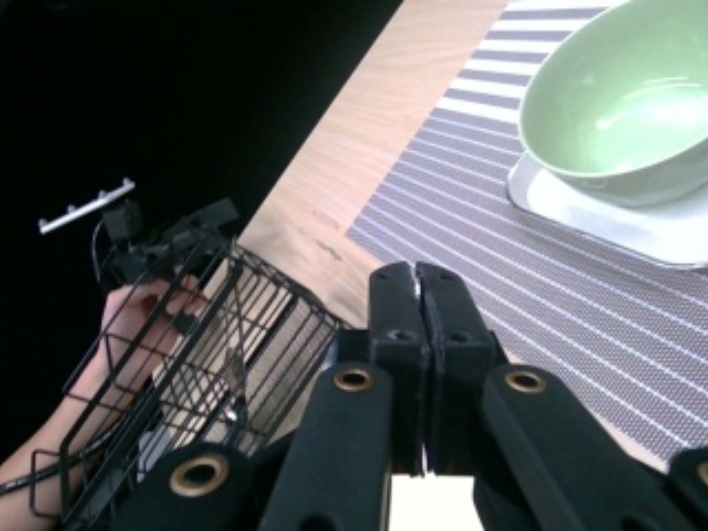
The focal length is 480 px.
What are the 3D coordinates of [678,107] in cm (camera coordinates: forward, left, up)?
(27.9, -19.1, 9.3)

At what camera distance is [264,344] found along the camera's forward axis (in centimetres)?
44.4

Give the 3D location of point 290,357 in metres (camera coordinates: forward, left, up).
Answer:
(0.439, 0.057, -0.083)

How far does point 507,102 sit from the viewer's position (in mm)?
397

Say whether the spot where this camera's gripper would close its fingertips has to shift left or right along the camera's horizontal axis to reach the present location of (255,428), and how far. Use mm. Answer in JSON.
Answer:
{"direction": "left", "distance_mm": 97}

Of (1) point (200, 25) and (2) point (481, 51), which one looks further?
(1) point (200, 25)

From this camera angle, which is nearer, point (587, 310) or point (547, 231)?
point (587, 310)

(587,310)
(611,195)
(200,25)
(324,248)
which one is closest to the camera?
(611,195)

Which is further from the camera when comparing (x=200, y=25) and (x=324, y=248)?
(x=200, y=25)

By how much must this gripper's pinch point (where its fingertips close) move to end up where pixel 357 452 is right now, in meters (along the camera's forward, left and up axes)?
(-0.055, 0.010, -0.016)

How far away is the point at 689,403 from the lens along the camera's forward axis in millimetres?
224

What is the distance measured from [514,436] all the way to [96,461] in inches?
22.08

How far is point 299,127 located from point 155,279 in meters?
0.84

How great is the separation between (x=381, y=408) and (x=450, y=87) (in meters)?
0.45

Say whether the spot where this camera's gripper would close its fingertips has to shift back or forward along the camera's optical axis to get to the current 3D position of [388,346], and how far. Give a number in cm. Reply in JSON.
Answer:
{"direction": "back", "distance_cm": 3.5}

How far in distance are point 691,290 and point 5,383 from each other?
1404 mm

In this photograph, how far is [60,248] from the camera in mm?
1088

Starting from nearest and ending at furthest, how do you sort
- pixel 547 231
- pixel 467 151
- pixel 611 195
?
pixel 611 195
pixel 547 231
pixel 467 151

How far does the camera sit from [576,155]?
299mm

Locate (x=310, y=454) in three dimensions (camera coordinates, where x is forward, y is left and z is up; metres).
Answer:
(0.056, 0.005, -0.022)

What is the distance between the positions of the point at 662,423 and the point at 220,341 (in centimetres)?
42.5

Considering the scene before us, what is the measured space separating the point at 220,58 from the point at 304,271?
0.79m

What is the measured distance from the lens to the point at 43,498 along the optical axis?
488mm

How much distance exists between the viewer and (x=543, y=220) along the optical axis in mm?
306

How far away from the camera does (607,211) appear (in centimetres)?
29.2

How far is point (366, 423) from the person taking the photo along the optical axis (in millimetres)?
62

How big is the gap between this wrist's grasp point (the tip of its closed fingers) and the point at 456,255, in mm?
258
